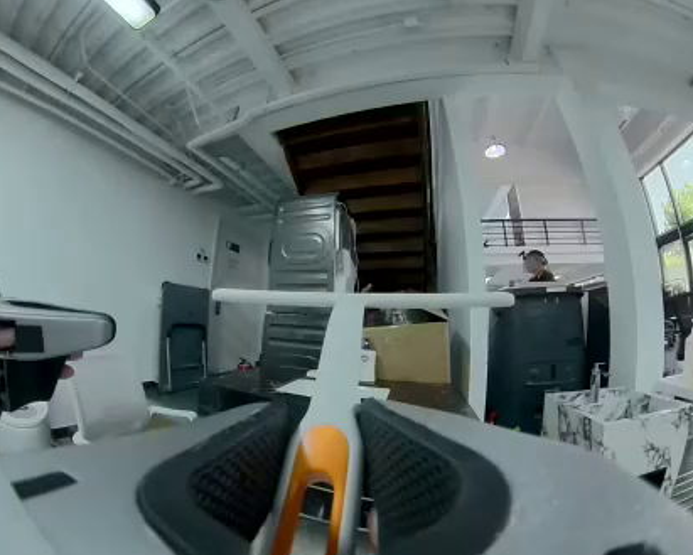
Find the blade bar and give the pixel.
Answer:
[363, 297]

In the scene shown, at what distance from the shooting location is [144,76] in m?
1.341

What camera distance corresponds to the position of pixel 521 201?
5.915 meters

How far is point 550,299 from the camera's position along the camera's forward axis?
1.288 meters

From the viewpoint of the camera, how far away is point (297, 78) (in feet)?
5.331

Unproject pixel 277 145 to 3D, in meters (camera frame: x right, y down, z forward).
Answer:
(-0.616, -1.209, 2.115)

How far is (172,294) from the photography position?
7.275ft

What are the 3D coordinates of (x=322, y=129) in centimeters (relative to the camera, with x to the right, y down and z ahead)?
(-18.9, -130.4, 203.8)

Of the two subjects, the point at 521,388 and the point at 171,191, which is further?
the point at 171,191

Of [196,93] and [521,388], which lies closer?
[521,388]

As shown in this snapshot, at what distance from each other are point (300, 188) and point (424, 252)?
1.513m

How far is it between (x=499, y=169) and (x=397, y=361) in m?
6.579

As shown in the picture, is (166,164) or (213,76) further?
(166,164)

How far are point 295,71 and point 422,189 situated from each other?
149.7 centimetres

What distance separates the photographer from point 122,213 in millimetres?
1860

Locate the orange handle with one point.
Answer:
[317,478]

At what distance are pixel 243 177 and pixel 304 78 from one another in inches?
52.57

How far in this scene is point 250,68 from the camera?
1510 mm

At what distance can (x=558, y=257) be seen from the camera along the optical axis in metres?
5.108
